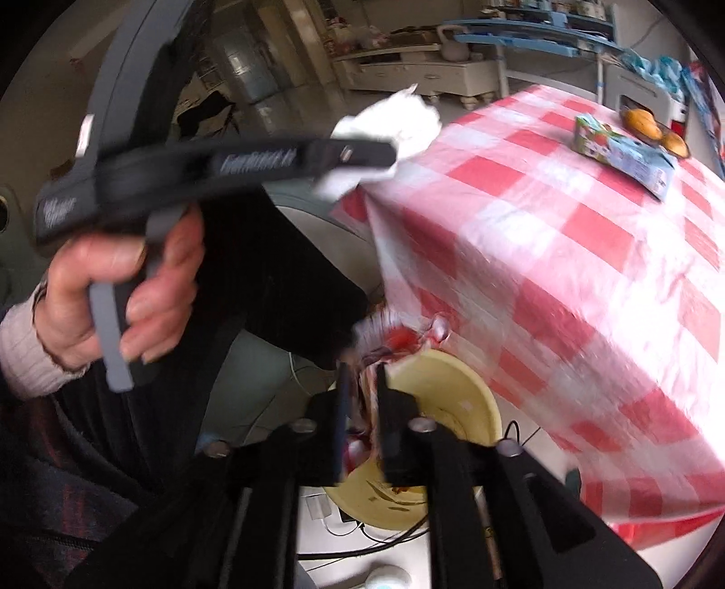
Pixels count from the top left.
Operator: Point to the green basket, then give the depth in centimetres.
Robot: not in this picture
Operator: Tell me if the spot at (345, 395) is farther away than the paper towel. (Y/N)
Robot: N
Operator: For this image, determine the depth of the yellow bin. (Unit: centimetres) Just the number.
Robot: 33.5
